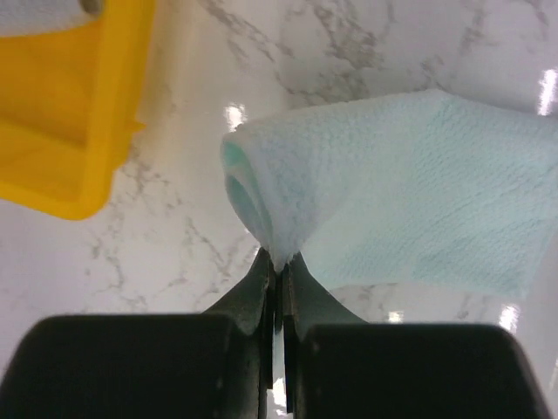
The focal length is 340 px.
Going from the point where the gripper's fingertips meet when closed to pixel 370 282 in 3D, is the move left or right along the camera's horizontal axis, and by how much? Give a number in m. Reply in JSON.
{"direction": "right", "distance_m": 0.063}

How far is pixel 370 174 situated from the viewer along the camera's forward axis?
8.01 inches

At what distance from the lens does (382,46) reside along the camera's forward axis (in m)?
0.202

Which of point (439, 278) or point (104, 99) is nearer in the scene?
point (104, 99)

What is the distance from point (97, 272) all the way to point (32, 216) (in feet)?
0.204

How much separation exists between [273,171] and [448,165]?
0.425ft

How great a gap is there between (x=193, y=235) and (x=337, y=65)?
0.154 m

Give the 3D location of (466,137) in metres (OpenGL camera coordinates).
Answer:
(0.112, 0.045, -0.209)

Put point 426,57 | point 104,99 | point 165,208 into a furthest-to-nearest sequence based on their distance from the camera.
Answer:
1. point 165,208
2. point 426,57
3. point 104,99

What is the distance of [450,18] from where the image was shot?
19.5cm

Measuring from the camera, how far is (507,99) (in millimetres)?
210

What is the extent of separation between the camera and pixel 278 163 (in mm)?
149

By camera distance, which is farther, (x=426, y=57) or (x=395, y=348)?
(x=426, y=57)

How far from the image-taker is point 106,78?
15.7cm

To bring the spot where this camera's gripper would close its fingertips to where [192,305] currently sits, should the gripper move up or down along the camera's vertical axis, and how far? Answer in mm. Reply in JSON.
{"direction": "down", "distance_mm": 60}

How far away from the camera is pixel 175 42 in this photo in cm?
20.5

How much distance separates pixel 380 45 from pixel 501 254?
167 mm

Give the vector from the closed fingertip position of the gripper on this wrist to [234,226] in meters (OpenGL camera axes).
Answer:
(-0.034, 0.007, -0.102)

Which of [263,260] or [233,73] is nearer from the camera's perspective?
[263,260]

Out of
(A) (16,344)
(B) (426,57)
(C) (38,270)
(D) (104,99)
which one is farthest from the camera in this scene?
(A) (16,344)

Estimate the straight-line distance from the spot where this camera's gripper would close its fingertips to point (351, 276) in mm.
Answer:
103

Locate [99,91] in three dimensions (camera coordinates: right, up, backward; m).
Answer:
(-0.087, 0.056, -0.160)

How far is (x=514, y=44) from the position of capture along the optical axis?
0.652 feet

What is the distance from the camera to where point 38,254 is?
267mm

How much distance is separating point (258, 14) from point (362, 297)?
212 mm

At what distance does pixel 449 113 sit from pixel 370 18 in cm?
7.3

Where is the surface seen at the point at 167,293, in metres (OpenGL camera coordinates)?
(-0.095, -0.067, -0.277)
